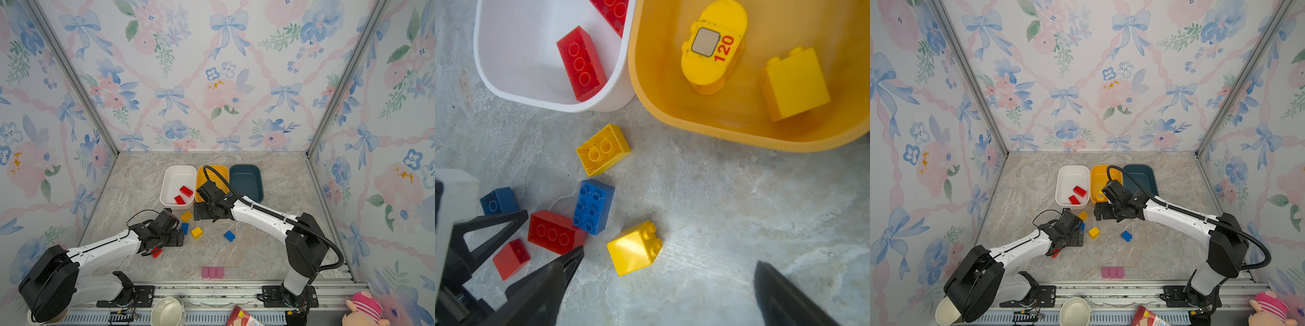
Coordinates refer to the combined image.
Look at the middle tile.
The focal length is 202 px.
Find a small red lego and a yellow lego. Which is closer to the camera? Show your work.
Small red lego: pixel (512, 258), depth ≈ 25.4 cm
Yellow lego: pixel (794, 84), depth ≈ 14.5 cm
Depths: 14.5 < 25.4
Answer: yellow lego
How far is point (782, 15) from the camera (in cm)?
17.4
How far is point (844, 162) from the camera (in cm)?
16.7
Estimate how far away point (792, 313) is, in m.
0.069
